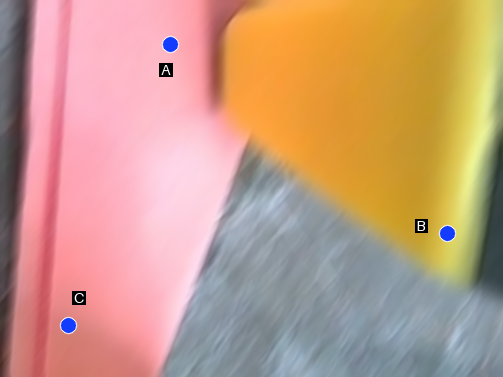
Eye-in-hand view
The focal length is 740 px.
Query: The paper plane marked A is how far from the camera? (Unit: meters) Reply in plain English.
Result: I'd say 0.093 m.
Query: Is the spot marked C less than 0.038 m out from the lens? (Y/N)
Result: N
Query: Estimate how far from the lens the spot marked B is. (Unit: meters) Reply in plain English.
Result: 0.080 m from the camera.
